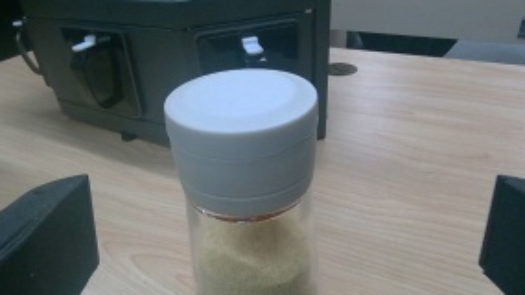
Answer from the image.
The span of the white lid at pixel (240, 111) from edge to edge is 6.0 cm.
